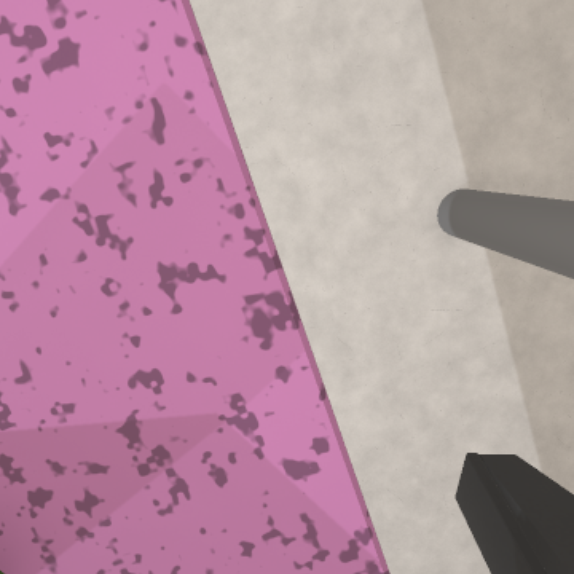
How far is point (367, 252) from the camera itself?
44.14 inches

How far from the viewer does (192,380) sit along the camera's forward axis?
0.194 metres

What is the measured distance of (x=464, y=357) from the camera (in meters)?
1.178

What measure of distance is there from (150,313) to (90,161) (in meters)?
0.052

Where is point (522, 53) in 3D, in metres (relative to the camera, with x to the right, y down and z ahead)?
(0.410, -0.408, 1.064)

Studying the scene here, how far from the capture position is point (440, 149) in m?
1.089

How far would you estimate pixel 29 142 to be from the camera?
6.86 inches

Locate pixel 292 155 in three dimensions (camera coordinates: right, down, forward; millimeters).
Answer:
(9, -244, 1074)

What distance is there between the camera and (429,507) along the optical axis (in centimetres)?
124.8

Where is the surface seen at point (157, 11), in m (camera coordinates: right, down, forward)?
(-0.039, -0.081, 0.169)

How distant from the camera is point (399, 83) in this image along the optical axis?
3.480ft

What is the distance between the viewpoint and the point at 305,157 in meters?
1.076

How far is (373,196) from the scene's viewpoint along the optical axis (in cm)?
110.0
